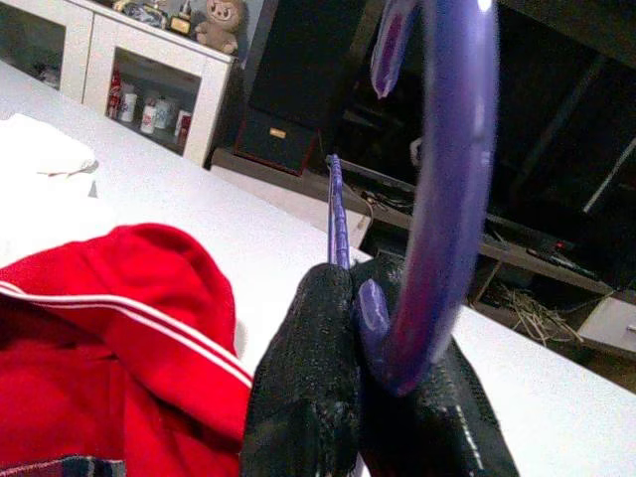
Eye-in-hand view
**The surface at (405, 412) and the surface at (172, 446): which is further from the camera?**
the surface at (172, 446)

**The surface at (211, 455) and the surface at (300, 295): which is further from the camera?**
the surface at (211, 455)

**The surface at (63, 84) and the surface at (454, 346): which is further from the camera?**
the surface at (63, 84)

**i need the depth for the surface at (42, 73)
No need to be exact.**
1.22 metres

